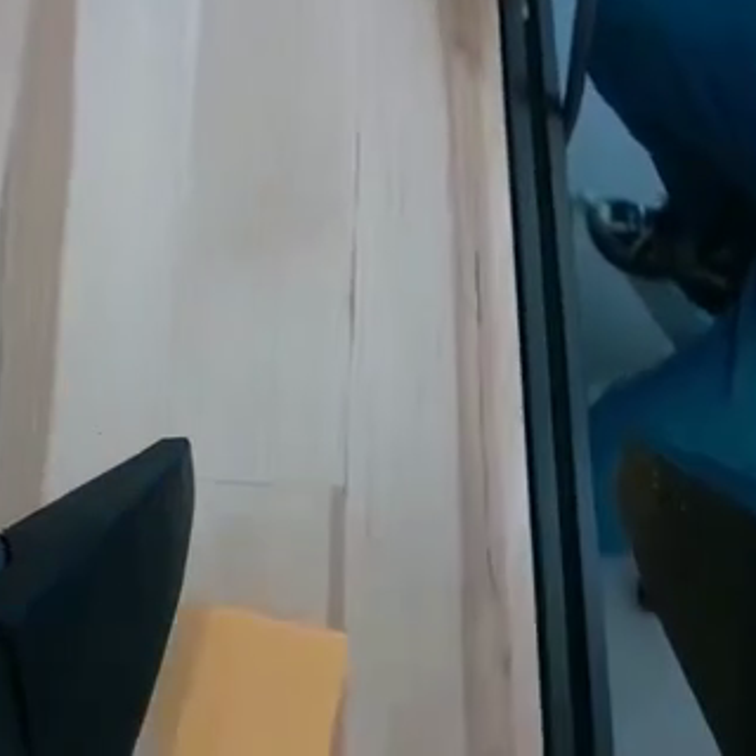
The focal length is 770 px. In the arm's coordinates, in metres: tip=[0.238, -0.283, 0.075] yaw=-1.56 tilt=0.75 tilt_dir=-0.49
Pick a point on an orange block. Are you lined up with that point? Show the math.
Orange block: pixel (251, 676)
Where the gripper would land if it went straight down: (239, 510)
Error right in the image ~ -0.005 m
Error up in the image ~ -0.033 m
Image right, in the arm's axes = (cos(yaw), sin(yaw)) = (cos(-1.56), sin(-1.56)) = (0.011, -1.000)
Image up, in the arm's axes = (-sin(yaw), cos(yaw)) = (1.000, 0.011)
Move = error right * image right + error up * image up = -0.005 * (0.011, -1.000) + (-0.033) * (1.000, 0.011) = (-0.033, 0.005) m
New position = tip + move = (0.238, -0.283) + (-0.033, 0.005) = (0.205, -0.278) m
Length of the move = sqrt((-0.033)**2 + 0.005**2) = 0.033 m
Lined up (within 0.02 m)? 0.033 >= 0.02, so no
